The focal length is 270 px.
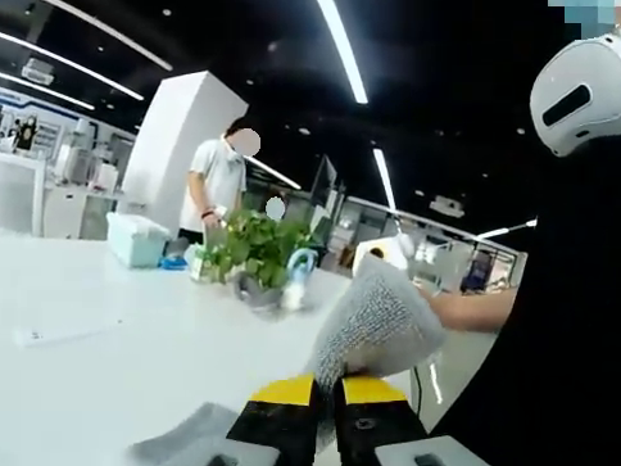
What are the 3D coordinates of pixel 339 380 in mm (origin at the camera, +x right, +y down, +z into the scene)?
(11, 59, 97)

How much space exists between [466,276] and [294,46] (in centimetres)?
573.5

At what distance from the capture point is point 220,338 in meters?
0.539

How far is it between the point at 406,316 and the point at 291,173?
519.6 centimetres

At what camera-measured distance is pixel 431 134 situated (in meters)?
3.178

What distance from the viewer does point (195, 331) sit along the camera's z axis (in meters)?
0.528

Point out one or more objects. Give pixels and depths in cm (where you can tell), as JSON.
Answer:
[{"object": "grey towel", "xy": [375, 329], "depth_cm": 9.8}, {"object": "white table", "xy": [54, 376]}]

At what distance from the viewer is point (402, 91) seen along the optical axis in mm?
2570

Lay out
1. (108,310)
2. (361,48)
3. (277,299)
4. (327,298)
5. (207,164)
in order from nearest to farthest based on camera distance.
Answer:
(108,310)
(277,299)
(327,298)
(207,164)
(361,48)

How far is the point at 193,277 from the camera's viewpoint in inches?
33.90

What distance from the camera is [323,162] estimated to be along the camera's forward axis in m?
2.083

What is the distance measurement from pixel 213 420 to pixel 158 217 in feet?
10.626

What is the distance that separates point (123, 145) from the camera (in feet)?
15.069

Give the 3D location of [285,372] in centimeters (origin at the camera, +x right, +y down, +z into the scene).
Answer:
(-5.4, 27.1, 48.2)

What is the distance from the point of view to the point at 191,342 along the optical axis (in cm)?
48.0

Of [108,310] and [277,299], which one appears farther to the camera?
[277,299]

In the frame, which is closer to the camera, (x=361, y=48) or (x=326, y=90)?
(x=361, y=48)

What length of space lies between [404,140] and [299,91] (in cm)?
161.9
